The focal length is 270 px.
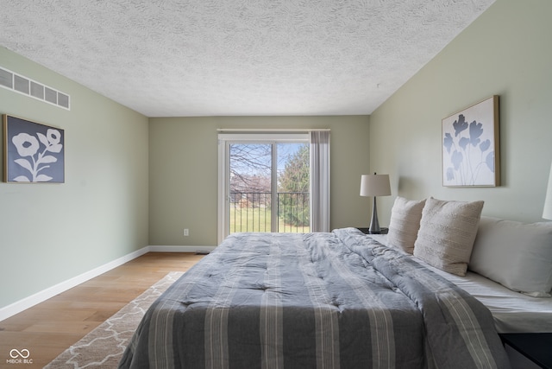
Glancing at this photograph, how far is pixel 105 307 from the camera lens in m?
2.71

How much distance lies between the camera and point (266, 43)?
239cm

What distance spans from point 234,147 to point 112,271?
2.64m

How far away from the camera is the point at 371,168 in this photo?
4.67 m

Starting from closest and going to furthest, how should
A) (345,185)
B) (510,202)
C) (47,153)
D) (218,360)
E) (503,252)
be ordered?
1. (218,360)
2. (503,252)
3. (510,202)
4. (47,153)
5. (345,185)

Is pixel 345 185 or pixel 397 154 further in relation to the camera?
pixel 345 185

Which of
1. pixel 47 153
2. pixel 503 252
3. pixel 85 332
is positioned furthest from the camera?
pixel 47 153

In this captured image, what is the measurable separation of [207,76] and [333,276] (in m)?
2.54

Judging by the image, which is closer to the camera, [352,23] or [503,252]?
[503,252]

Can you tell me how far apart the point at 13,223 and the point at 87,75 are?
1.71m

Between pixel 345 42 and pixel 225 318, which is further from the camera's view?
pixel 345 42

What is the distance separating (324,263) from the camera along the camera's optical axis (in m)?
1.97

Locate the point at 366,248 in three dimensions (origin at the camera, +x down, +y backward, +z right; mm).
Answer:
(474, -2033, 669)

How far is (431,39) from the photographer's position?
7.67 ft

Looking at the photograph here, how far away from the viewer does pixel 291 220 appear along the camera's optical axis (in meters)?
4.87

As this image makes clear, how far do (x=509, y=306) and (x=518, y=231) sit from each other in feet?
1.41

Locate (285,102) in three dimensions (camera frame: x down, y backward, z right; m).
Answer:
(-1.20, -4.02, 0.13)

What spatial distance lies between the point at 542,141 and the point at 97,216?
4.52 metres

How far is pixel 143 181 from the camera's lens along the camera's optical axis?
478 cm

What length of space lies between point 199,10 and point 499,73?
2117 millimetres

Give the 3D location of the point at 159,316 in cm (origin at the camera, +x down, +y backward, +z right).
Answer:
(59, -122, -52)

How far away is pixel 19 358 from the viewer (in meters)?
1.93

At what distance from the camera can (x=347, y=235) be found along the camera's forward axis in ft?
8.50
